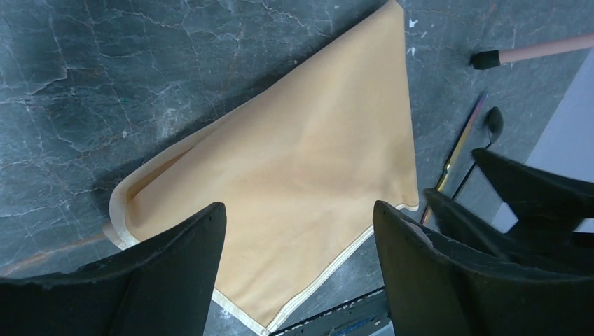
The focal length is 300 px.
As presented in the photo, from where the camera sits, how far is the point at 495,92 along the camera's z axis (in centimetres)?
42.4

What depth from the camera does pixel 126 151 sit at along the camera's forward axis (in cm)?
16.7

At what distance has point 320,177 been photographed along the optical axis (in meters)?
0.273

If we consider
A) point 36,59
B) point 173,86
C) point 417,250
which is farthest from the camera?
point 173,86

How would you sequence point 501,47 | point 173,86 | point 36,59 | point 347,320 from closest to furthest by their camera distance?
point 36,59 → point 173,86 → point 501,47 → point 347,320

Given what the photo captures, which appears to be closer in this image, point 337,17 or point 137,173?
point 137,173

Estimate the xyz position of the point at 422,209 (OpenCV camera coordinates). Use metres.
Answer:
(0.179, 0.060, 0.447)

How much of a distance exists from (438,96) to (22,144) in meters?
0.353

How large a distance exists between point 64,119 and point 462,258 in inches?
6.91

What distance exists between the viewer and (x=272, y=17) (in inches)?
7.24

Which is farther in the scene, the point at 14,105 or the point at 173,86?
the point at 173,86

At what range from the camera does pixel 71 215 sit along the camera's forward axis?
0.540 feet

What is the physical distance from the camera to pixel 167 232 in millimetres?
101

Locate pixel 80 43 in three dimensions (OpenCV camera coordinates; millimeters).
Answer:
(-100, -57, 135)

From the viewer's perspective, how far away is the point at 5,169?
139mm

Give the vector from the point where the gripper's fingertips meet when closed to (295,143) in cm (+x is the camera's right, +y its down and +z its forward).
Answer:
(-0.3, -3.8, 8.2)

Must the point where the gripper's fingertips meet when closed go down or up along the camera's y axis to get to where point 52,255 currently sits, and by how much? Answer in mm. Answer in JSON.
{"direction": "down", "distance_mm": 30}

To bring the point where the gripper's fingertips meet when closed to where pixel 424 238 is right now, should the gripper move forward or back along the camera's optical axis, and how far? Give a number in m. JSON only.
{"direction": "back", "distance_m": 0.055}

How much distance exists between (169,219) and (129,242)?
0.088 feet

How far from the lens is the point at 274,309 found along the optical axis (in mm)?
326

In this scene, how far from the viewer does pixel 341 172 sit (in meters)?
0.287

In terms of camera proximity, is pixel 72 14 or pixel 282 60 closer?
pixel 72 14

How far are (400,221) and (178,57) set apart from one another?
0.457 feet

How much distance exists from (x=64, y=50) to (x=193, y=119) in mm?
67

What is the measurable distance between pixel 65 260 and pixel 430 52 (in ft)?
1.093

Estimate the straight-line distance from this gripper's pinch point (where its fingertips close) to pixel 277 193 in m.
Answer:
0.104

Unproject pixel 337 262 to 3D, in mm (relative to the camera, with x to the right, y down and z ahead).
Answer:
(42, 111, 359)
